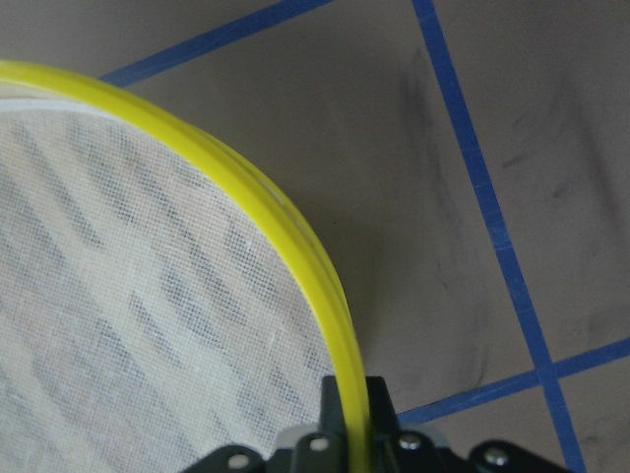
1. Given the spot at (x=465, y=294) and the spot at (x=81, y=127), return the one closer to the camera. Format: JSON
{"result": "spot at (x=81, y=127)"}
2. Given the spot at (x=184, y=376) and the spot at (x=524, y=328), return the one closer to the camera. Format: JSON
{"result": "spot at (x=184, y=376)"}
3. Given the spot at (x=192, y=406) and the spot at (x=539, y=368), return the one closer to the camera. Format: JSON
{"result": "spot at (x=192, y=406)"}
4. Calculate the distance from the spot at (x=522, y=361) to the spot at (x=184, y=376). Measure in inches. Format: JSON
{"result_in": 7.3}
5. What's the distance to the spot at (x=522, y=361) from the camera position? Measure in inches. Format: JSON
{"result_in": 10.1}
